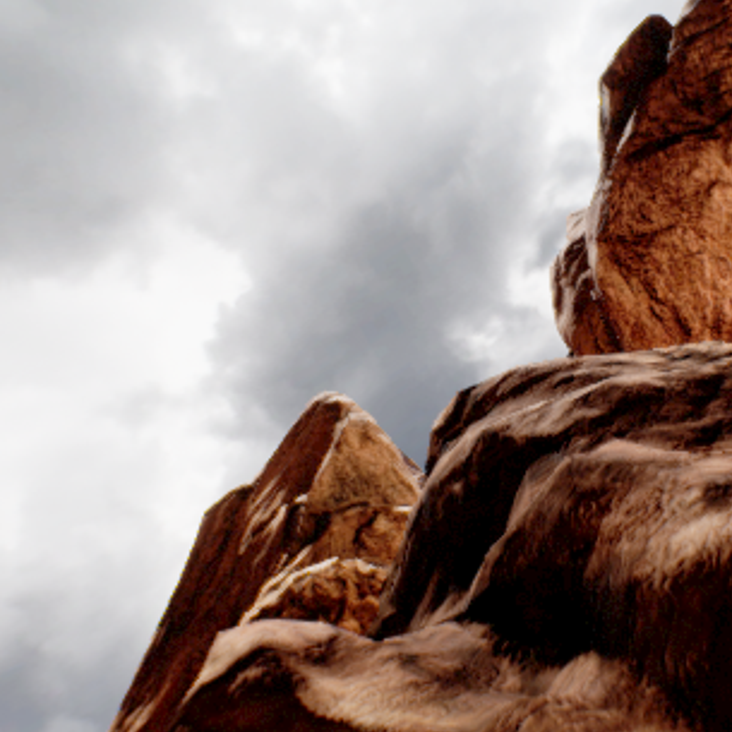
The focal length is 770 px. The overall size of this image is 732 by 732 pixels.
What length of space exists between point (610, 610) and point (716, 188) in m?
24.8

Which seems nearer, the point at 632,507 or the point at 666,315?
the point at 632,507

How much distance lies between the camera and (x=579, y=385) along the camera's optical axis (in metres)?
11.4

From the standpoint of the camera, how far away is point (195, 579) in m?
29.0

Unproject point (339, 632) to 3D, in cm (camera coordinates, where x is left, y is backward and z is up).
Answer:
(18, -827, -268)

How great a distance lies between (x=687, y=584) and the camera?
512 cm

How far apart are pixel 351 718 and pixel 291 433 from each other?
885 inches

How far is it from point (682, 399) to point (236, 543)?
21.4m

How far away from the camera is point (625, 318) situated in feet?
96.6

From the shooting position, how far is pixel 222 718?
7056mm

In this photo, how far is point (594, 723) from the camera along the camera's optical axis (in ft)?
16.5

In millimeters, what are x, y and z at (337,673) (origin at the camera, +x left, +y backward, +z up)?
(181, -7377, -2749)

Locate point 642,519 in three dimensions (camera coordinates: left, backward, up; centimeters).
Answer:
(-227, -606, -124)

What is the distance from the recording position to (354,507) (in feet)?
77.7

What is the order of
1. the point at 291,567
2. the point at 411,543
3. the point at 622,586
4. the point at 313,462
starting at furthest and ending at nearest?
the point at 313,462 → the point at 291,567 → the point at 411,543 → the point at 622,586

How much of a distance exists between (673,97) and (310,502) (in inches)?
833

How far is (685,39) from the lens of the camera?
2837cm

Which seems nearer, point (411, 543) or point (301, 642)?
point (301, 642)

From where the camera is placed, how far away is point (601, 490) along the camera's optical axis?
22.3 feet

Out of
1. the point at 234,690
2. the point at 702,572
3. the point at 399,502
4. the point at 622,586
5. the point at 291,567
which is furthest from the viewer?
the point at 399,502

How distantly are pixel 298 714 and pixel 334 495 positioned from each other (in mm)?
17604

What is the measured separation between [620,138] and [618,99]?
2.02 m
